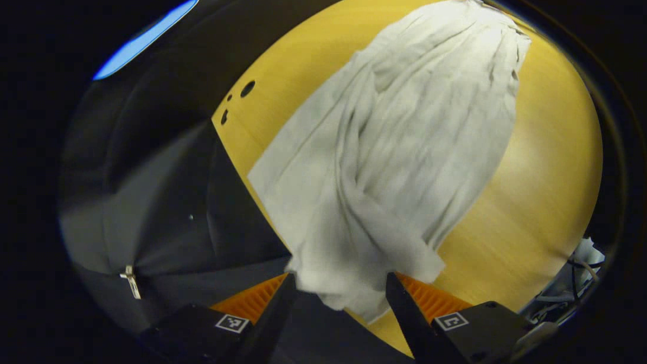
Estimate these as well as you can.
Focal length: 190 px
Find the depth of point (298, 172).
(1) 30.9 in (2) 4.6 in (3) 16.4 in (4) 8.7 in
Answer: 4
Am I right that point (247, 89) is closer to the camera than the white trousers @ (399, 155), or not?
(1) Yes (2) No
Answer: 2
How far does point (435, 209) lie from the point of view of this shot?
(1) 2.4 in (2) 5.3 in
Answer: 2
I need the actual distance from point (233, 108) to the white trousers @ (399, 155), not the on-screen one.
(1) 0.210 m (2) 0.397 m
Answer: 2
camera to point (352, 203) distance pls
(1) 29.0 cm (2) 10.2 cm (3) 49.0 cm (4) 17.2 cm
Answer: 4
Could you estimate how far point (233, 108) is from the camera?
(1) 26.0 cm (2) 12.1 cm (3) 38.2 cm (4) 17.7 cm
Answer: 3
